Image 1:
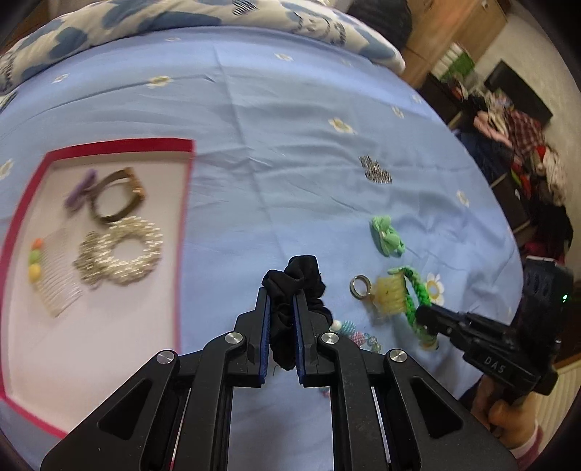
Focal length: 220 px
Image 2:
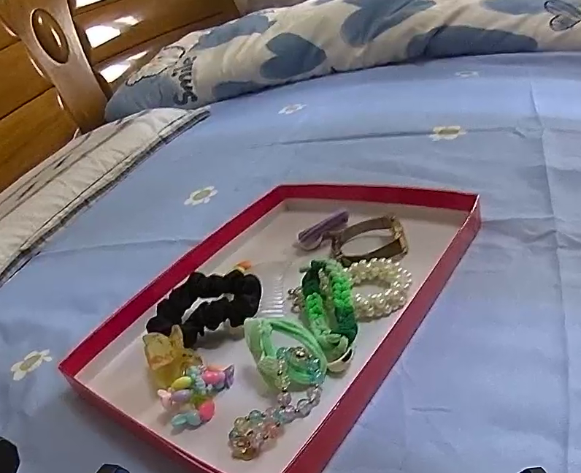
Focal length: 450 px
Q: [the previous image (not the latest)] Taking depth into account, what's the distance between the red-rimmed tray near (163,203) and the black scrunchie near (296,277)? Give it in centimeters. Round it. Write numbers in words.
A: Fifteen centimetres.
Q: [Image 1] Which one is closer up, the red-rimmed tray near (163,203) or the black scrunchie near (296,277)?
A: The black scrunchie.
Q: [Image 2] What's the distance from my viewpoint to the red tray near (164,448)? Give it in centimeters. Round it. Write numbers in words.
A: Twenty-one centimetres.
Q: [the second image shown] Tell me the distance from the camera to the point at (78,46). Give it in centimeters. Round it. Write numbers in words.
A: One hundred fifteen centimetres.
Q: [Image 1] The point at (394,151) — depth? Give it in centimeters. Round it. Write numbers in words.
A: Thirty-six centimetres.
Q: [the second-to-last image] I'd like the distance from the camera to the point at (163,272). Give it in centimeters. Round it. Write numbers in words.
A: Sixteen centimetres.
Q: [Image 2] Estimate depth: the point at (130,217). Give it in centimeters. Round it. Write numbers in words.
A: Sixty centimetres.
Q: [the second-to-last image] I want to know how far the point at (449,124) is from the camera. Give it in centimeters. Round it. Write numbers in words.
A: One hundred twenty-eight centimetres.
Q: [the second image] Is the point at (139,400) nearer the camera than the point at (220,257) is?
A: Yes.
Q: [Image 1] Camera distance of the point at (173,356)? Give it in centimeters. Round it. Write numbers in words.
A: Six centimetres.
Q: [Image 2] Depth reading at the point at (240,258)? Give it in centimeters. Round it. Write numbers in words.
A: Forty-one centimetres.
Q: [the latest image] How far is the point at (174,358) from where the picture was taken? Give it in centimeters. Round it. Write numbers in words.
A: Twenty-seven centimetres.
